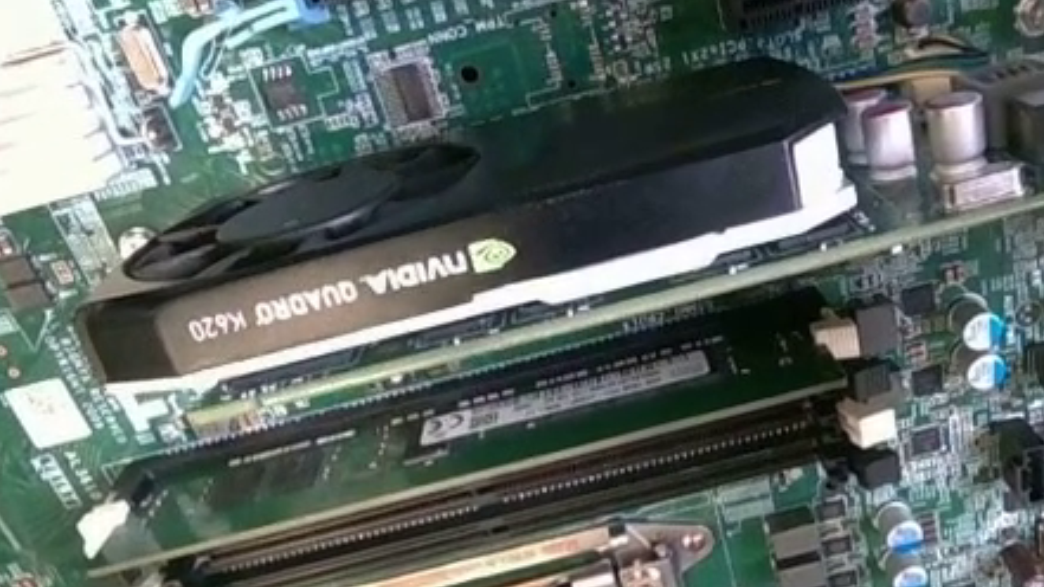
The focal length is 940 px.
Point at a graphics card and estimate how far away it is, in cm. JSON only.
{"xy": [477, 235], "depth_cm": 9.8}
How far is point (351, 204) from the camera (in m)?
0.115
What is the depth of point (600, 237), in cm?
9.9
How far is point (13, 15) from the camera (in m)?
0.140
